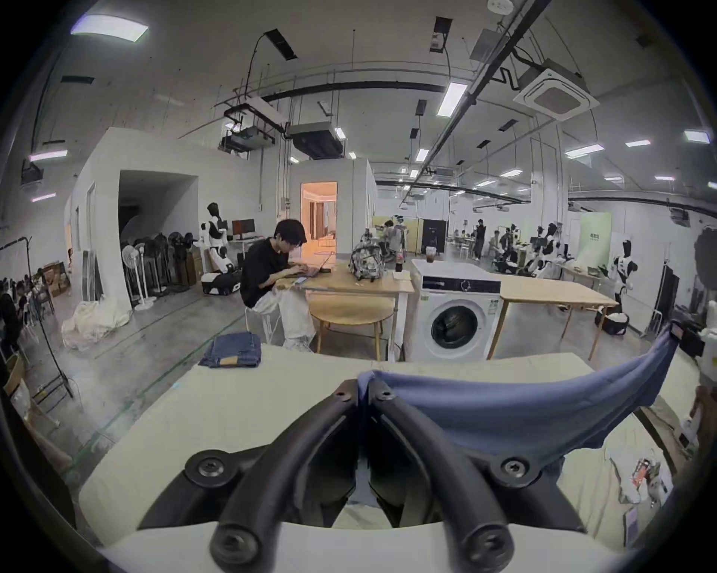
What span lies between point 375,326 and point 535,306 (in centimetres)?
353.2

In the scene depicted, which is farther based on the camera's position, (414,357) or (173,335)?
(173,335)

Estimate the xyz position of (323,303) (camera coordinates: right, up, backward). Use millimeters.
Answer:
(-310, -141, -1854)

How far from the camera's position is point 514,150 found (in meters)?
5.10

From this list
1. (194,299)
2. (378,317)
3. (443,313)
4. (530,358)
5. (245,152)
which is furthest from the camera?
(245,152)

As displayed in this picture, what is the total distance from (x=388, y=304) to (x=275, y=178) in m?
5.24

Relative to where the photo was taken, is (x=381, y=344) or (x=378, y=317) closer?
(x=378, y=317)

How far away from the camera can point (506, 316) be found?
284.9 cm

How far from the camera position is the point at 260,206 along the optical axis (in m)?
5.35

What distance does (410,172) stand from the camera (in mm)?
7355

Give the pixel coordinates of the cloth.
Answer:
(504, 410)

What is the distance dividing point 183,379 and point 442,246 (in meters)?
8.02

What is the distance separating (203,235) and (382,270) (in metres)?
3.01

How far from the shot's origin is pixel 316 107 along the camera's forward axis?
5.09 m

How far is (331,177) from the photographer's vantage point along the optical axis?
18.694 feet

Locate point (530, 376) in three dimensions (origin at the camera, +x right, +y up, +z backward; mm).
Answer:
(761, -400, -688)

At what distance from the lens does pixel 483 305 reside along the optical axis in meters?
1.29

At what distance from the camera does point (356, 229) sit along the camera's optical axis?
6.03 meters
